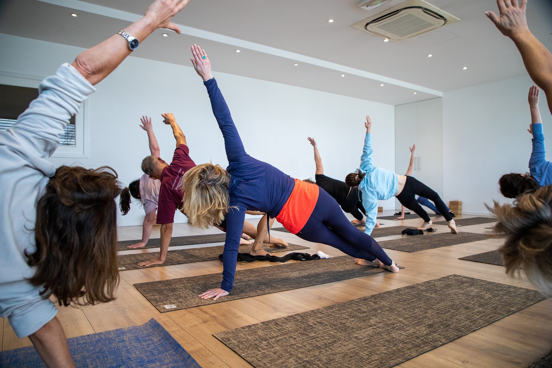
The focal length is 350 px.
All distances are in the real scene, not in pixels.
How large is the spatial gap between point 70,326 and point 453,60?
7091 mm

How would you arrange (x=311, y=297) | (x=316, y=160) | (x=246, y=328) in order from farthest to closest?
(x=316, y=160) > (x=311, y=297) > (x=246, y=328)

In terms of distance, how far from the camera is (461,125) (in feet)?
27.7

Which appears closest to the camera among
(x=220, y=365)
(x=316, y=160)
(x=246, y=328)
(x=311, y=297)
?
(x=220, y=365)

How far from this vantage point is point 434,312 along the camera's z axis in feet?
5.91

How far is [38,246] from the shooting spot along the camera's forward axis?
85cm

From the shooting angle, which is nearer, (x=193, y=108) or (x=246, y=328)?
(x=246, y=328)

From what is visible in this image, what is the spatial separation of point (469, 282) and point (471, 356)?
1.16m

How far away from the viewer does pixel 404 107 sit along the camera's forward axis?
9609mm

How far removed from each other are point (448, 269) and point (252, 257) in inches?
63.9

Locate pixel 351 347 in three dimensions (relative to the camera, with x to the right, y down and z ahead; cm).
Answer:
(31, 66, 141)

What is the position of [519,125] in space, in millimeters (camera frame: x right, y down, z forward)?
(5132, -1240, 7367)

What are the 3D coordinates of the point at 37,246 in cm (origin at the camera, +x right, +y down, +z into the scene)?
(-58, 15, 85)

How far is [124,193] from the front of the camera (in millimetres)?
3771

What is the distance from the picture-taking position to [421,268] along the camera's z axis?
9.18 ft

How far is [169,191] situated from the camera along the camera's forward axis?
9.29 feet

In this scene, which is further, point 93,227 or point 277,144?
point 277,144

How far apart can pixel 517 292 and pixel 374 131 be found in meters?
7.58

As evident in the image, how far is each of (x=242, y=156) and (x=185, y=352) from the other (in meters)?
1.04

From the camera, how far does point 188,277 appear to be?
8.52 ft

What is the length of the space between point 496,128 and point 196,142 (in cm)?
654

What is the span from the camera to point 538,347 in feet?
4.70

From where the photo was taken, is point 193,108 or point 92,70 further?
point 193,108
